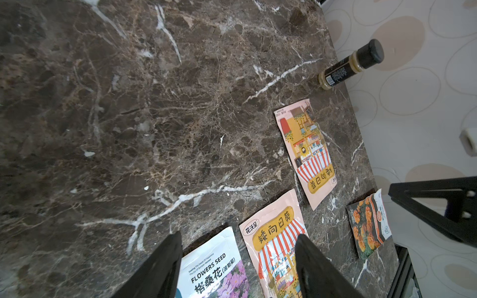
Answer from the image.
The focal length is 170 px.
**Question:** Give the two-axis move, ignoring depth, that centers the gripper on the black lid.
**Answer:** Go 9.2 inches right and 3.7 inches up.

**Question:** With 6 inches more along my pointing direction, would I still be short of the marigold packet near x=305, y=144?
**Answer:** yes

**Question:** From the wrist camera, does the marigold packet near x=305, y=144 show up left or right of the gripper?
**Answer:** From what I can see, right.

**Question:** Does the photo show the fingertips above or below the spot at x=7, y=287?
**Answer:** The fingertips appear above the spot at x=7, y=287 in the photo.

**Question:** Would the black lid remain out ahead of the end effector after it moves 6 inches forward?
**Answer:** yes

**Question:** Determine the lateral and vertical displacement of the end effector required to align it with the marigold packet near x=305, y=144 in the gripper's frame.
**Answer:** Go 5.1 inches right and 1.8 inches down.

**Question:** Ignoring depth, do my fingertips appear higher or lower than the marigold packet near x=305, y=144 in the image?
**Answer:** The fingertips are lower in the image.

